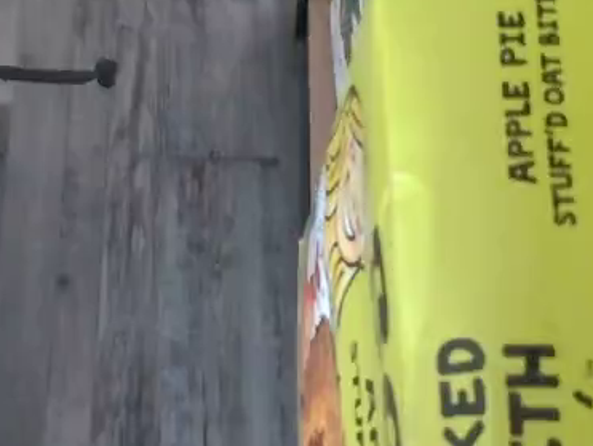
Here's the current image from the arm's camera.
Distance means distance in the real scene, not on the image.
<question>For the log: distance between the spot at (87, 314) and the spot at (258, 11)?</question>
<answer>I get 0.449 meters.</answer>
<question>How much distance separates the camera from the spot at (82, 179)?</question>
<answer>Around 1.122 meters.</answer>
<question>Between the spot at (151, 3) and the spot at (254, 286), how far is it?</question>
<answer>It's about 0.401 meters.</answer>
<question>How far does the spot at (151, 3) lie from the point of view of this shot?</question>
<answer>Around 1.229 meters.</answer>
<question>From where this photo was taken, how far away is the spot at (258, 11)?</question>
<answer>About 1.238 meters from the camera.</answer>
